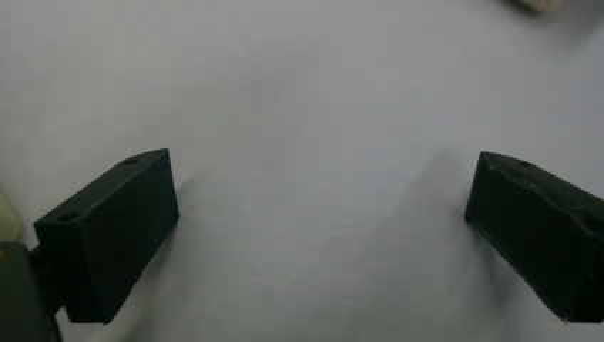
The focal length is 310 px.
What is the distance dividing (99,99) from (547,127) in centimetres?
16.7

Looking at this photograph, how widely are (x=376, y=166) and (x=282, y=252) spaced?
0.043 m

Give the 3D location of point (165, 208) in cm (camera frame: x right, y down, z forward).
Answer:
(-3.6, 1.0, 8.1)

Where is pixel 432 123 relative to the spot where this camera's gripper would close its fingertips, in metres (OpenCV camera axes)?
(0.038, -0.020, 0.001)

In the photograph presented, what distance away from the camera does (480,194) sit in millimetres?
82

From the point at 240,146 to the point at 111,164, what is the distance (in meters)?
0.043

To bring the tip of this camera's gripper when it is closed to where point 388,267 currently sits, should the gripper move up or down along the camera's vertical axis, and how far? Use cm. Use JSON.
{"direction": "down", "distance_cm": 2.6}

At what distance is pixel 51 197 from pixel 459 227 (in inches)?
5.14

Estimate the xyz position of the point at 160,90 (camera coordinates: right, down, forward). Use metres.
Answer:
(-0.054, -0.030, 0.116)

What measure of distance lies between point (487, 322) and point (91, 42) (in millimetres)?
172

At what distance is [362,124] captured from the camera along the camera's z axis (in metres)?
0.112

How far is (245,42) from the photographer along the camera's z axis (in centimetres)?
12.7

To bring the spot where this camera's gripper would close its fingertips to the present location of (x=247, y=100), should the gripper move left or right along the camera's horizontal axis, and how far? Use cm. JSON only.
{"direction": "left", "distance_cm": 3.0}

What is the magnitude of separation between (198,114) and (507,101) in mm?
117

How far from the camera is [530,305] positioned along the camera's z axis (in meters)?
0.088

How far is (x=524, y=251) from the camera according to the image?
0.068 metres

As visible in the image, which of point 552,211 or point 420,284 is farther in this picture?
point 420,284

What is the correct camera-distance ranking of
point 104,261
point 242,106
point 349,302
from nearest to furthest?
1. point 104,261
2. point 349,302
3. point 242,106

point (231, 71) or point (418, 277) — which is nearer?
point (418, 277)

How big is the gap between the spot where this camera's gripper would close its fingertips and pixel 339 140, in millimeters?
13

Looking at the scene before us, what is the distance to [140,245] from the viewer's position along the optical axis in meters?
0.071

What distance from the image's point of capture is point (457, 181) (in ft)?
0.339

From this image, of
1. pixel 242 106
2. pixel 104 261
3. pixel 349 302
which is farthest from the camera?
pixel 242 106

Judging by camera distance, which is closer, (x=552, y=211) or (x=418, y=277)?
(x=552, y=211)

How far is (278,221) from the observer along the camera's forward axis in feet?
0.317

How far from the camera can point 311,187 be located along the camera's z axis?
0.333ft

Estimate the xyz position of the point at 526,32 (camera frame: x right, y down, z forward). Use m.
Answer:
(0.098, -0.061, 0.134)
